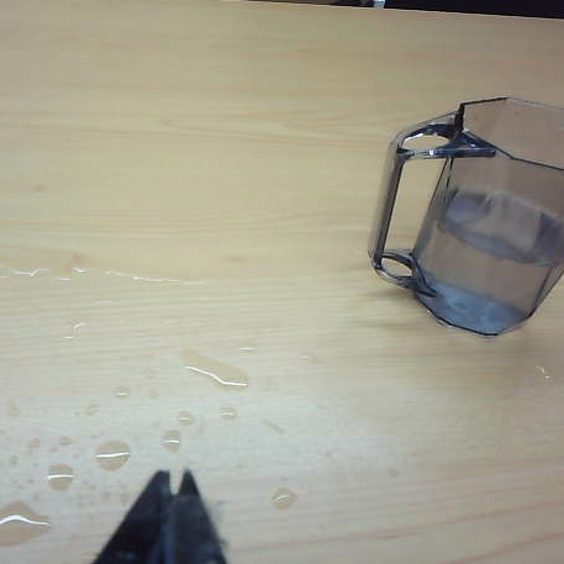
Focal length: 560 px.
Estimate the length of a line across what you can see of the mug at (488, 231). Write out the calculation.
True size ≈ 12.3 cm
Endpoints: (467, 331), (518, 100)
Apparent size = √((518 - 467)² + (331 - 100)²) = 237 px
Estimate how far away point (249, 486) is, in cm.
22.3
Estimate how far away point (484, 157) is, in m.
0.245
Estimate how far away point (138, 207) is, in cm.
37.5
